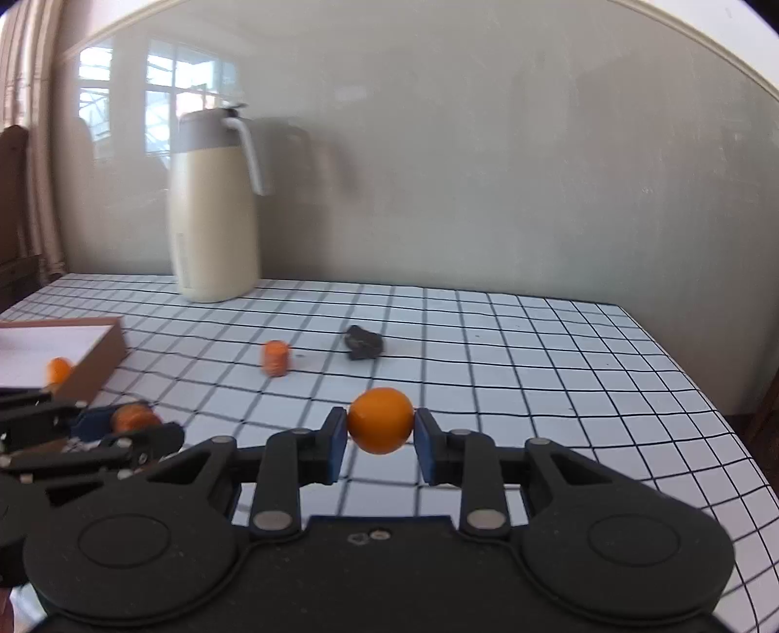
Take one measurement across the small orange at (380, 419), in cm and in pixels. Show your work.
Real span ≈ 2.7 cm
Endpoints: (380, 387), (380, 454)
Span in the image = 454 - 387 = 67 px
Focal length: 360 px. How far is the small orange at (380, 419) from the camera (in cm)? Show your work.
Depth = focal length × real span / span in the image = 360 × 2.7 / 67 = 14.5 cm
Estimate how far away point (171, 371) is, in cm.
32.9
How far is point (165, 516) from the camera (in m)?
0.05
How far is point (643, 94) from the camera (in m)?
0.39
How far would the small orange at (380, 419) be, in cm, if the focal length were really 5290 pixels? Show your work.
Depth = focal length × real span / span in the image = 5290 × 2.7 / 67 = 213.2 cm
